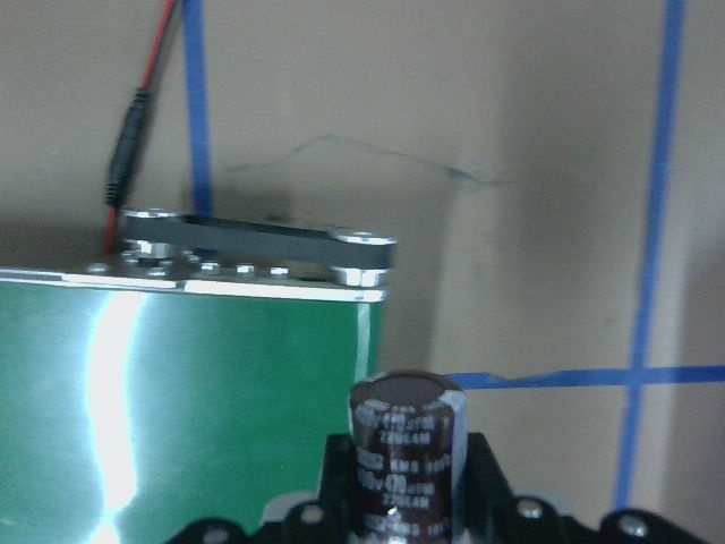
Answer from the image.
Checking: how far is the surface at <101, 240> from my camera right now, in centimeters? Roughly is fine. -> Approximately 27cm.
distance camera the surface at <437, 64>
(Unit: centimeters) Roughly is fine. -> Approximately 25cm.
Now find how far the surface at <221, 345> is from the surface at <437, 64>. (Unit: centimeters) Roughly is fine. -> Approximately 17cm.
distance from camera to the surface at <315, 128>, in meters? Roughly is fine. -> Approximately 0.26m.
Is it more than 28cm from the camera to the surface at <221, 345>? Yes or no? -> No.
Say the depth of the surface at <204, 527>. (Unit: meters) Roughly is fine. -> Approximately 0.11m.
